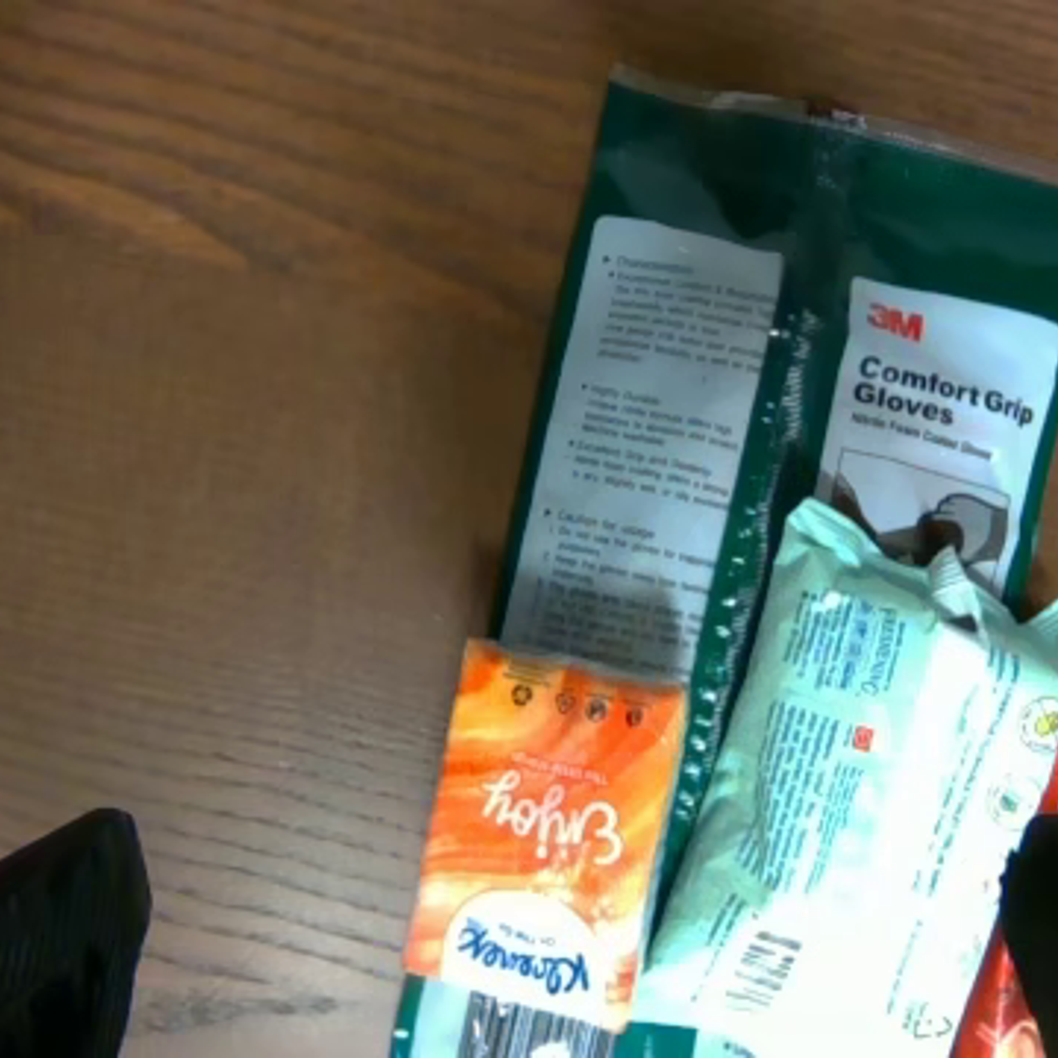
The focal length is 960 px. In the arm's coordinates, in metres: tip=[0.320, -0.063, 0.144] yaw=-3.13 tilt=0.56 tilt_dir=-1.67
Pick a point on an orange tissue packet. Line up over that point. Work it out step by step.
Orange tissue packet: pixel (551, 806)
Where the gripper would land: (525, 738)
Gap right in the picture ≈ 0.006 m
Gap up in the picture ≈ -0.014 m
Picture right, in the arm's axes = (cos(yaw), sin(yaw)) = (cos(-3.13), sin(-3.13)) = (-1.000, -0.012)
Picture up, in the arm's axes = (-sin(yaw), cos(yaw)) = (0.012, -1.000)
Move = gap right · picture right + gap up · picture up = 0.006 · (-1.000, -0.012) + (-0.014) · (0.012, -1.000) = (-0.006, 0.014) m
Target = tip + move = (0.320, -0.063) + (-0.006, 0.014) = (0.314, -0.049) m
Length of the move = √((-0.006)² + 0.014²) = 0.015 m
Already lined up (within 0.02 m)? 0.015 < 0.02, so yes
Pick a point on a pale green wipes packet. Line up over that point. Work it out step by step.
Pale green wipes packet: pixel (903, 700)
Where the gripper would land: (525, 738)
Gap right in the picture ≈ 0.083 m
Gap up in the picture ≈ 0.008 m
Picture right, in the arm's axes = (cos(yaw), sin(yaw)) = (cos(-3.13), sin(-3.13)) = (-1.000, -0.012)
Picture up, in the arm's axes = (-sin(yaw), cos(yaw)) = (0.012, -1.000)
Move = gap right · picture right + gap up · picture up = 0.083 · (-1.000, -0.012) + 0.008 · (0.012, -1.000) = (-0.083, -0.009) m
Target = tip + move = (0.320, -0.063) + (-0.083, -0.009) = (0.237, -0.072) m
Length of the move = √((-0.083)² + (-0.009)²) = 0.083 m
Already lined up (within 0.02 m)? 0.083 ≥ 0.02, so no
